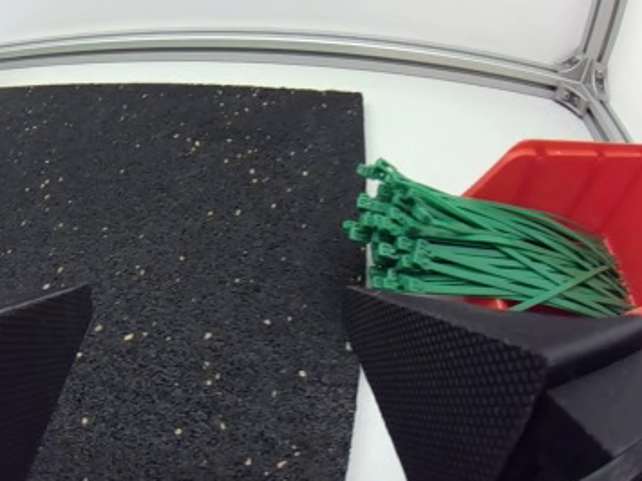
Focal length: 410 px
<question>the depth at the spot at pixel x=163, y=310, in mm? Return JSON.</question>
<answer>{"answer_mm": 288}</answer>
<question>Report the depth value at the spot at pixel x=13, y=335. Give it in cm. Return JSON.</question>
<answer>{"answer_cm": 5.8}</answer>
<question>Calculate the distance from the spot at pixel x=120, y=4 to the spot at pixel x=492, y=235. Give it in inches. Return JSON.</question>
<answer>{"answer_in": 23.1}</answer>
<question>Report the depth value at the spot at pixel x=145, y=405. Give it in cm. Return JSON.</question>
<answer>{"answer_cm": 24.3}</answer>
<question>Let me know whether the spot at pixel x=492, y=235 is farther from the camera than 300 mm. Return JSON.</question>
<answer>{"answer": false}</answer>
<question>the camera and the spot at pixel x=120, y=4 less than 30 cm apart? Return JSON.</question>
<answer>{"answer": false}</answer>
